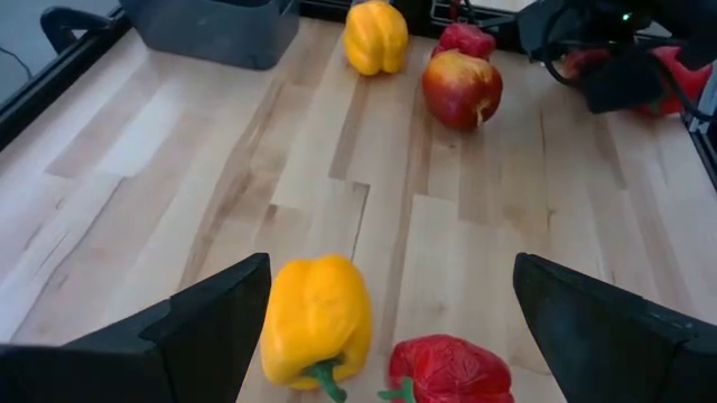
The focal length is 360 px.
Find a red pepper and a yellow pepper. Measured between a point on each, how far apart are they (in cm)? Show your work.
Red pepper: pixel (449, 369), depth ≈ 21.2 cm
Yellow pepper: pixel (316, 319), depth ≈ 21.3 cm
Gap in the image plane ≈ 8.4 cm
Depth gap = 21.3 − 21.2 = 0.1 cm
Total distance = √(gap in the image plane² + depth gap²) = √(8.4² + 0.1²) = 8.4 cm
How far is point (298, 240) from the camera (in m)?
0.32
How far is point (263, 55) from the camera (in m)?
0.43
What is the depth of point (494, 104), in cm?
37.9
